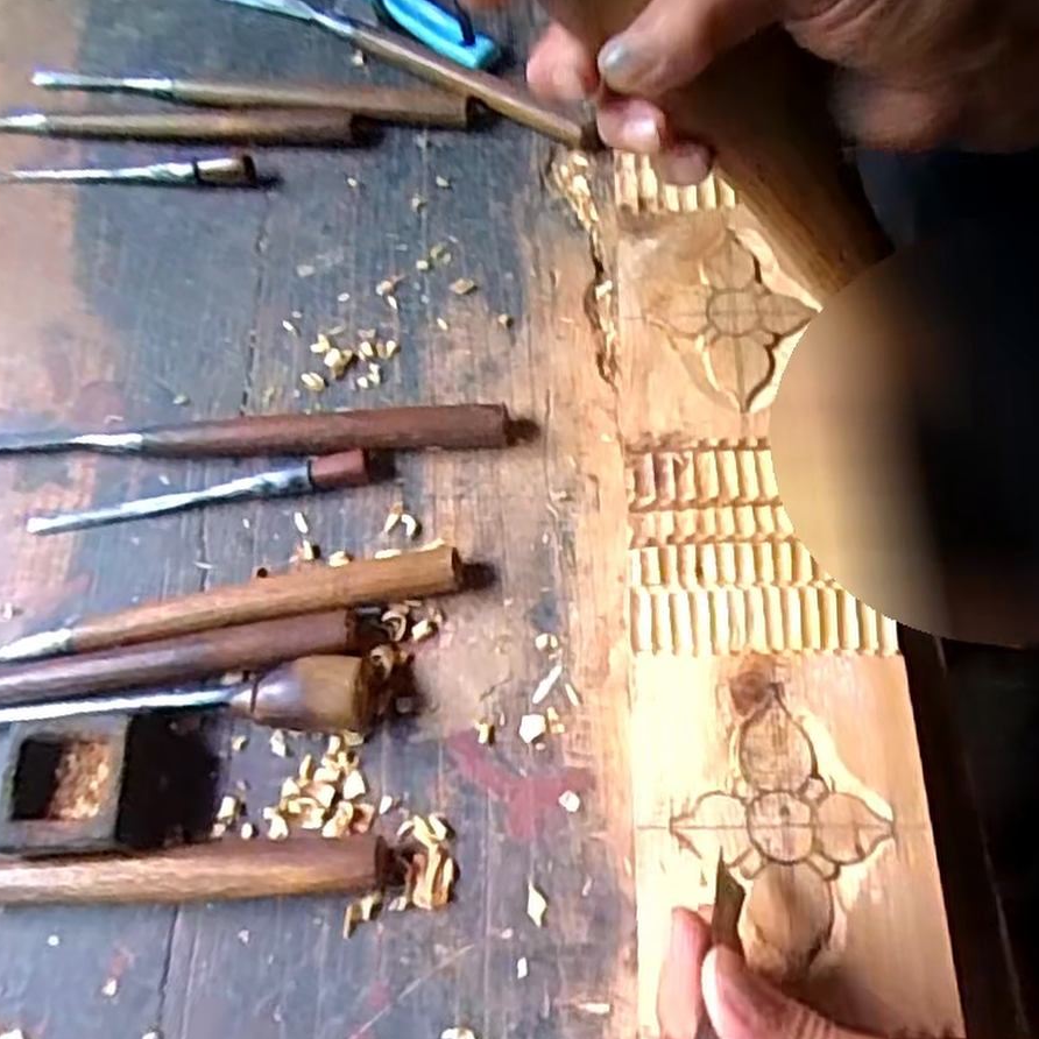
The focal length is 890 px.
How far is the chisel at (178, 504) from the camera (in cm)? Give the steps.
Edges: (27, 525), (372, 465)
Physical span ≈ 15.4 cm
Apparent span = √((372 - 27)² + (525 - 465)²) = 350 px
Depth = focal length · physical span / apparent span = 890 · 15.4 / 350 = 39.2 cm
